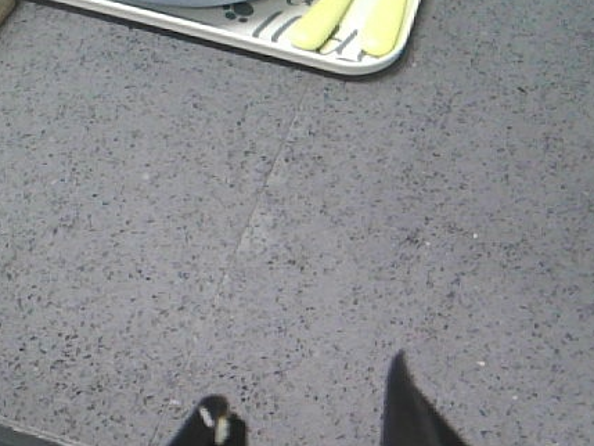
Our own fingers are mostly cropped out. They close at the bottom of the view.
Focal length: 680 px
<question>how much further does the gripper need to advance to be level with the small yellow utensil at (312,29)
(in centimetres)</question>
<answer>34.1 centimeters</answer>
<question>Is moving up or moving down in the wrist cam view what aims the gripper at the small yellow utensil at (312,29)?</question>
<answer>up</answer>
